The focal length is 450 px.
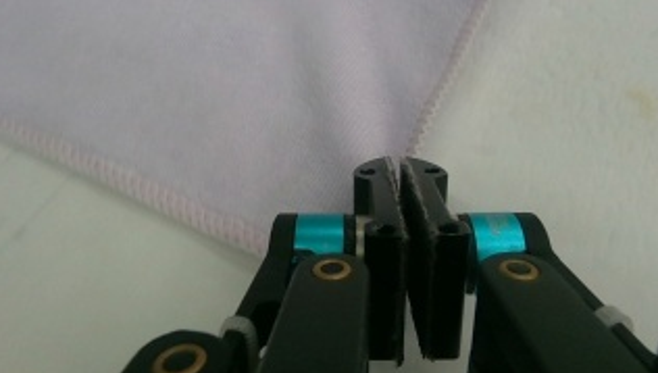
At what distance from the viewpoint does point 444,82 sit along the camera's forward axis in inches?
5.14

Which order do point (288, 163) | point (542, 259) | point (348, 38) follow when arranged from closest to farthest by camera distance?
point (542, 259)
point (288, 163)
point (348, 38)

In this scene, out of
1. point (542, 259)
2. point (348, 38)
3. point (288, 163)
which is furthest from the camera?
point (348, 38)

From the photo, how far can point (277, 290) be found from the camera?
71 mm

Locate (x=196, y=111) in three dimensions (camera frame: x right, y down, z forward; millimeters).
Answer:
(-36, -21, 125)

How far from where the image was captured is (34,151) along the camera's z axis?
5.08 inches

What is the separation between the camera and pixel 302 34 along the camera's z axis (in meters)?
0.13

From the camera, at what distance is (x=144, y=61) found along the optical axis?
0.14 metres

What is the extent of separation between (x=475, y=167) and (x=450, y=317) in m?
0.06

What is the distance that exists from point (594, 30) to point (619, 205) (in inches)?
2.38

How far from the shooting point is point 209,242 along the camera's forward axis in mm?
114

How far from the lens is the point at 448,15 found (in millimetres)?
138

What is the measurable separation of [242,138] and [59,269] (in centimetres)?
5.5

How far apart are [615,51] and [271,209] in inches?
4.54

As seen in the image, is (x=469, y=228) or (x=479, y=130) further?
(x=479, y=130)

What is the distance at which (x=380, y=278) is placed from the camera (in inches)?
3.00

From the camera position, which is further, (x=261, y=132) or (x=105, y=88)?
(x=105, y=88)

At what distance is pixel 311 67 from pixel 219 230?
4.9 centimetres

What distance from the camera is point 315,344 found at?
5.3cm

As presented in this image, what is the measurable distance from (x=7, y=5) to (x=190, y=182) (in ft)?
0.32

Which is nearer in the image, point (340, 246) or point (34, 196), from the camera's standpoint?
point (340, 246)

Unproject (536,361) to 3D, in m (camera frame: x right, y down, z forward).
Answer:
(0.024, 0.020, 0.051)

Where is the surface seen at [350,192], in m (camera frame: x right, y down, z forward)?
(0.005, 0.001, 0.101)
